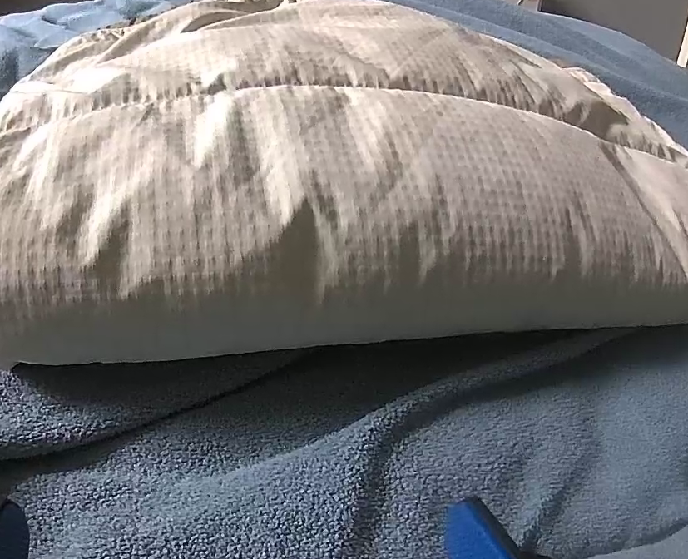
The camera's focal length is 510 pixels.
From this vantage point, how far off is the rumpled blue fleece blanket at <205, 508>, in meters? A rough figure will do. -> 0.18 m
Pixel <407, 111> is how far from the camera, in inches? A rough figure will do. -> 11 in
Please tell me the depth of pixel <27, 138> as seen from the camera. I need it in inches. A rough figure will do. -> 9 in
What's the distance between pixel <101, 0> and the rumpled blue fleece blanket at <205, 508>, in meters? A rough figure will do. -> 0.76 m
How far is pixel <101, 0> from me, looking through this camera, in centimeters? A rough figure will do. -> 65 cm
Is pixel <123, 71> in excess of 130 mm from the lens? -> yep
